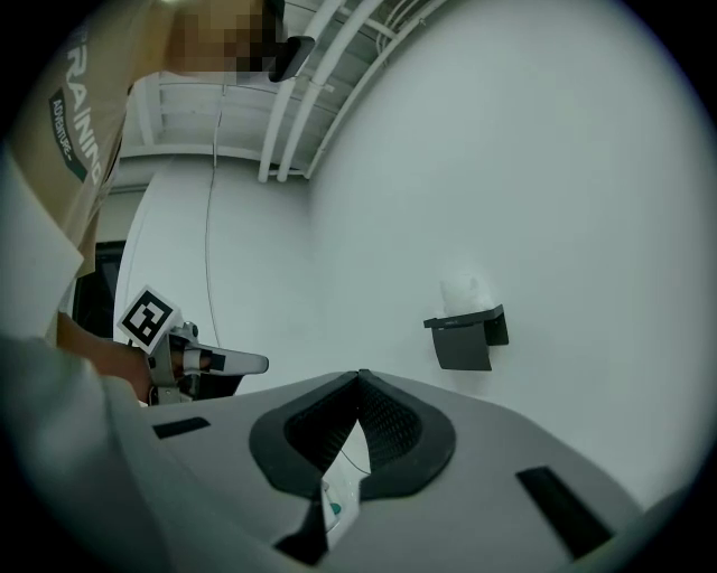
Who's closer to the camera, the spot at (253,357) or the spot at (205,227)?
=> Of the spot at (253,357) and the spot at (205,227), the lower depth value goes to the spot at (253,357).
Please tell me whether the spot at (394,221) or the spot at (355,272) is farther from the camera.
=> Between the spot at (394,221) and the spot at (355,272), the one lying at greater depth is the spot at (355,272).
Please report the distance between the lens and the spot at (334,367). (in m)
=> From the viewpoint of this photo, the spot at (334,367) is 1.061 m away.
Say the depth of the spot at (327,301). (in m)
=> The photo places the spot at (327,301) at a depth of 1.133 m.
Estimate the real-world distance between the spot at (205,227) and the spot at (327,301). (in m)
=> Going straight from the spot at (205,227) to the spot at (327,301) covers 1.112 m.
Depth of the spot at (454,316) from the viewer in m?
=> The spot at (454,316) lies at roughly 0.346 m from the camera.
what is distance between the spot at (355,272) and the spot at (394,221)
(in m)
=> A string stretched from the spot at (355,272) to the spot at (394,221) would measure 0.332 m.
